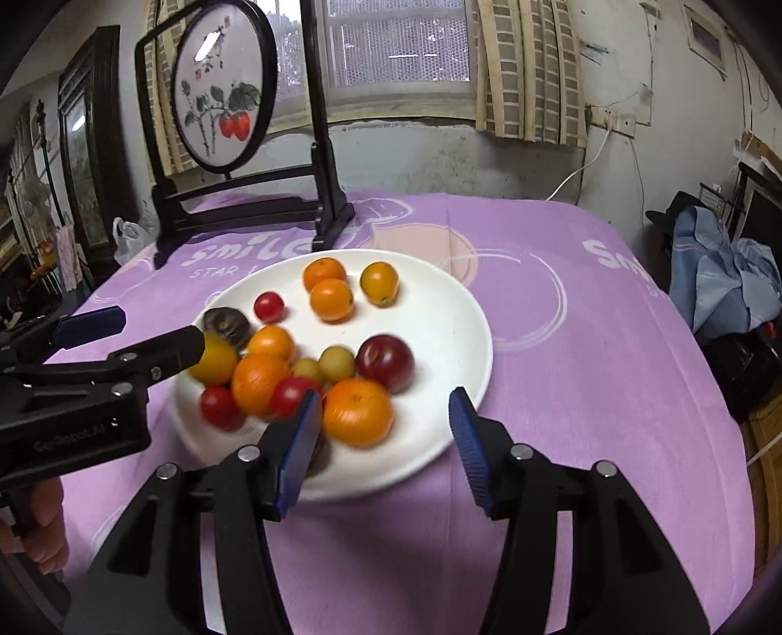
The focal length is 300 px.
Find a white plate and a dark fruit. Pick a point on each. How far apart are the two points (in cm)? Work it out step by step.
White plate: at (444, 325), depth ≈ 25.1 cm
Dark fruit: at (384, 360), depth ≈ 18.8 cm
Difference in the image plane ≈ 5.4 cm
Depth difference = 25.1 − 18.8 = 6.3 cm
Straight-line distance = √(difference in the image plane² + depth difference²) = √(5.4² + 6.3²) = 8.3 cm
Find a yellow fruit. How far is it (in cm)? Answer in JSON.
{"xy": [218, 362], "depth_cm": 17.6}
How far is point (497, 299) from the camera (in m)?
0.271
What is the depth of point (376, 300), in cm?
27.4
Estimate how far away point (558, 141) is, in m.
0.631
